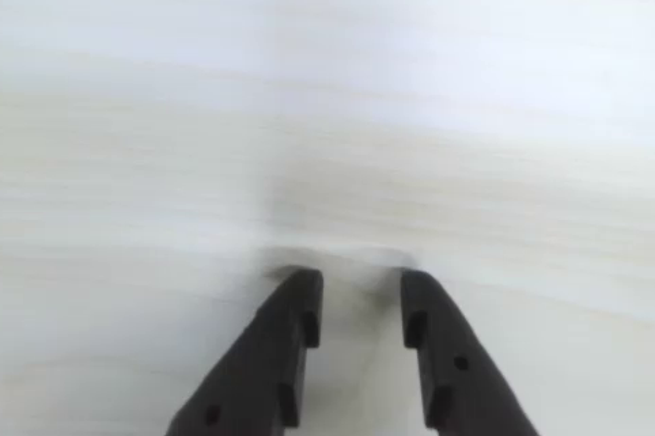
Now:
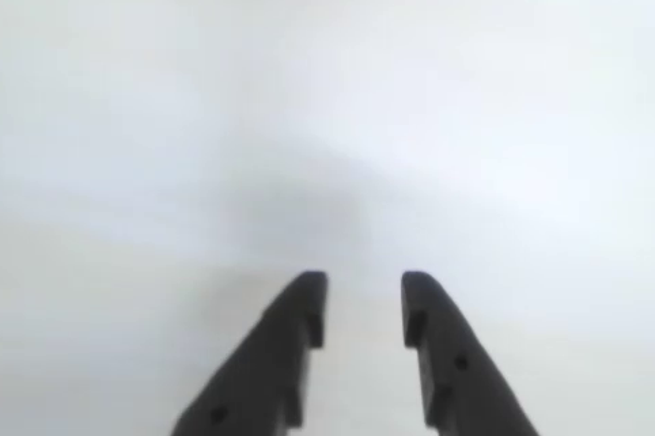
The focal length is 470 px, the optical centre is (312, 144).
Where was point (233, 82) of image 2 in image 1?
out of view
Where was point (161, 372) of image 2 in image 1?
[238, 228]
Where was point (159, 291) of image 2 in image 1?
[217, 144]
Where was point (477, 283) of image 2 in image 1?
[603, 78]
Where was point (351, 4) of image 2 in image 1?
out of view
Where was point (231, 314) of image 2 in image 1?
[302, 158]
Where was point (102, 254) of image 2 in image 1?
[146, 113]
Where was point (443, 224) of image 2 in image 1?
[550, 11]
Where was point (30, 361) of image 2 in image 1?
[101, 233]
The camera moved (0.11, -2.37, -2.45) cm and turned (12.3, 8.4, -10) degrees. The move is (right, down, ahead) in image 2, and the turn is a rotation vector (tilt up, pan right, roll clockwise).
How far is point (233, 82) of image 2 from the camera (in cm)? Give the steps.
Match in image 1: out of view, so can't triangulate
Estimated depth ≈ 15.2 cm
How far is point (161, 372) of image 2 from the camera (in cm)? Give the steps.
Match in image 1: (238, 228)
Lens distortion: small
Corrected for the turn = (238, 228) rotated by (-12.3, -8.4, 10) degrees = (134, 321)
Shift in y = 321 - 372 = -51 px
Pixels from centre = 321 - 144 = 177 px
Depth = (focal length * move down - pixels from centre * move ahead) / shift = (470 * (-2.37) - 177 * (-2.45)) / (-51) = (-1113.9 - (-433.65)) / (-51) = -680.25 / (-51) = 13.3 cm
